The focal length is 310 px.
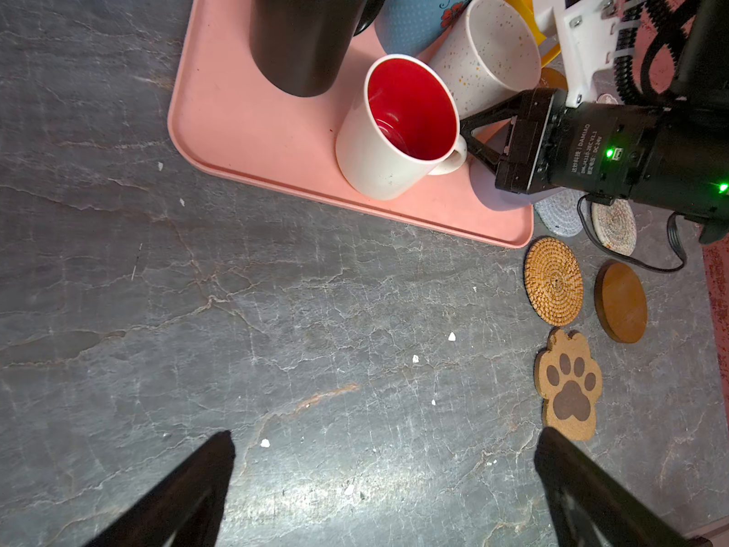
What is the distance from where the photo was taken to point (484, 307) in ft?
1.11

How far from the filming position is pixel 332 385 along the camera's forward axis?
0.873ft

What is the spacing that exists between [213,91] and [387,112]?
149 mm

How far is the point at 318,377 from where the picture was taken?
263 millimetres

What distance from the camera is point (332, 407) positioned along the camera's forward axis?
0.26 meters

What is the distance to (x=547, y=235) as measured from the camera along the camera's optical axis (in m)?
0.40

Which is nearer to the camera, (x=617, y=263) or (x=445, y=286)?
(x=445, y=286)

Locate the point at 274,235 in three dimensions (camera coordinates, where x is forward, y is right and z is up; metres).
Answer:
(0.267, -0.075, 0.030)

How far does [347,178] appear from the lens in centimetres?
29.2

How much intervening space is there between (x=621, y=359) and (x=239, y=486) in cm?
49.5

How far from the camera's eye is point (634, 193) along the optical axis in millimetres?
192

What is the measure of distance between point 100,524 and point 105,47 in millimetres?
306

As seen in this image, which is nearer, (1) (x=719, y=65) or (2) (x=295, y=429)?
(1) (x=719, y=65)

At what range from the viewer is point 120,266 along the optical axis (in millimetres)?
226

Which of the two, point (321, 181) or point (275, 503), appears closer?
point (275, 503)

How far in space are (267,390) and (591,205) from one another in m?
0.49

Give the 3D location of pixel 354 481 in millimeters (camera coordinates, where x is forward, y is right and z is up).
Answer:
(261, -8, -162)

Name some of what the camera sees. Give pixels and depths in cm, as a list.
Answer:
- speckled white mug (490, 52): 31.5 cm
- grey crochet round (559, 219): 40.2 cm
